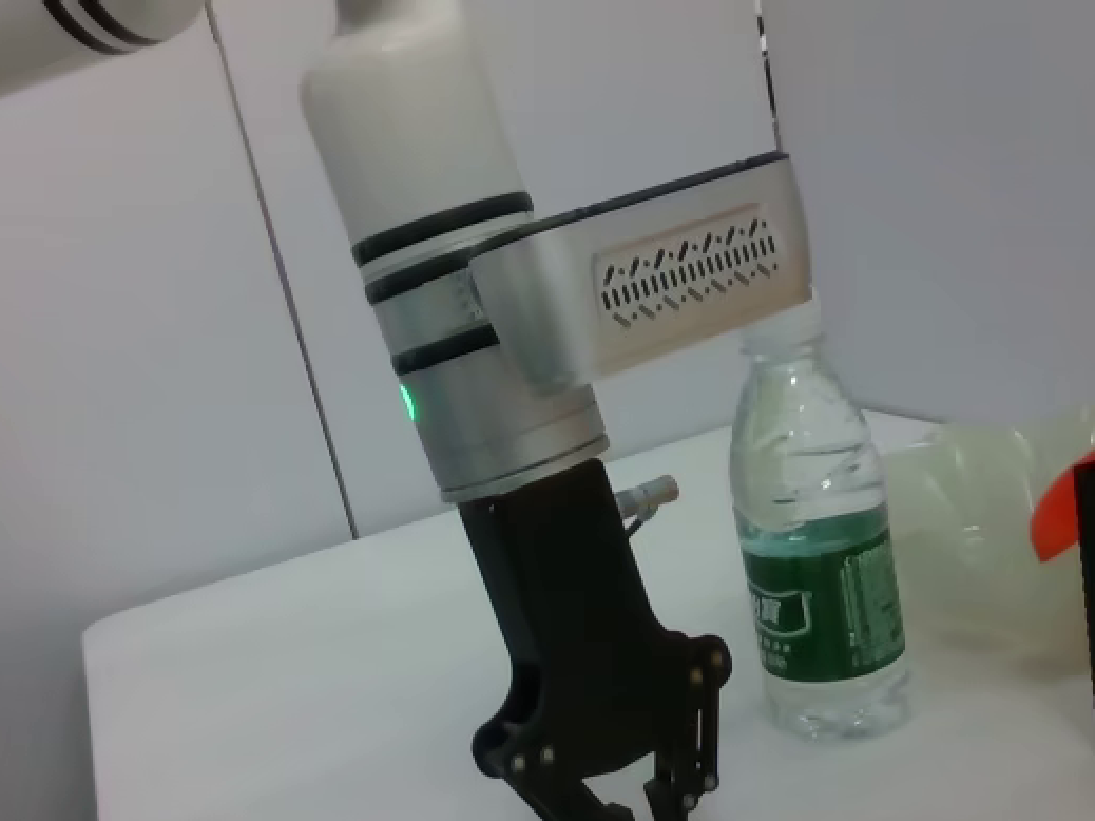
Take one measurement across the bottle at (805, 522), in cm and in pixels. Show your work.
Physical span ≈ 5.9 cm
Endpoints: (740, 534), (887, 509)
Apparent span = √((887 - 740)² + (534 - 509)²) = 149 px
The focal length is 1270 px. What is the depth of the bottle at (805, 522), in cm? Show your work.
Distance = focal length · physical span / apparent span = 1270 · 5.9 / 149 = 50.3 cm
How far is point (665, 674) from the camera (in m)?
0.410
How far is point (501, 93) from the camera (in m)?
0.924
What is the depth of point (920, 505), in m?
0.681
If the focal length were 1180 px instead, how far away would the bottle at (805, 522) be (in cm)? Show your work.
Distance = focal length · physical span / apparent span = 1180 · 5.9 / 149 = 46.7 cm
